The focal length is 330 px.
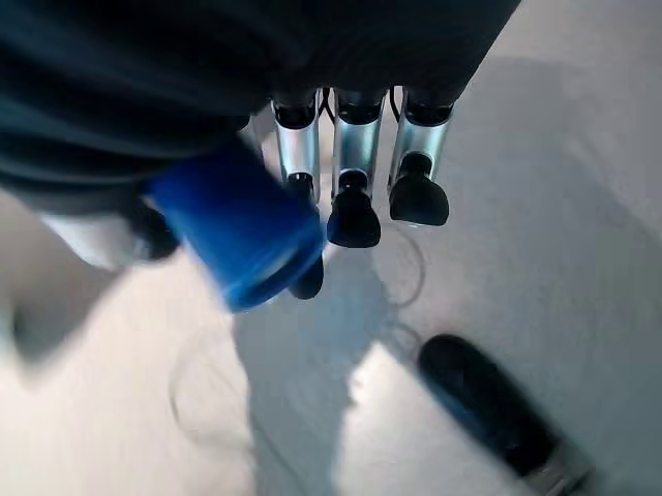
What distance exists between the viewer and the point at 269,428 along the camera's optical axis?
0.375 m

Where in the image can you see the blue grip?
(238, 233)

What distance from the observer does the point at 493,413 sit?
0.336 m

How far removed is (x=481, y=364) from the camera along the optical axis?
34.4 centimetres

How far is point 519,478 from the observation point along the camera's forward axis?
0.328 metres

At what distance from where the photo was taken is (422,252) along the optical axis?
368 millimetres

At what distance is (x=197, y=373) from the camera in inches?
15.41

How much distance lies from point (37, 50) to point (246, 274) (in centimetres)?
5.1

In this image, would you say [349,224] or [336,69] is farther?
[349,224]

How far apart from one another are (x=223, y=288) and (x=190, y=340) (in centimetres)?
35.1

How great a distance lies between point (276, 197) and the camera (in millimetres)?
78

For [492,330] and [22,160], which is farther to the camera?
[492,330]

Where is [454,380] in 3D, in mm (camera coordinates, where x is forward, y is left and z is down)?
(347, -147, 124)

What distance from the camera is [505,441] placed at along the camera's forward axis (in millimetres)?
333

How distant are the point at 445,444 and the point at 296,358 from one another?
0.182 meters

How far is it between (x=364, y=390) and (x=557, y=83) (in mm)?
390

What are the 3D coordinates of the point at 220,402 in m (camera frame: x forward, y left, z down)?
(0.385, 0.111, 0.163)

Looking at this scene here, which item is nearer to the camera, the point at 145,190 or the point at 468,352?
the point at 145,190
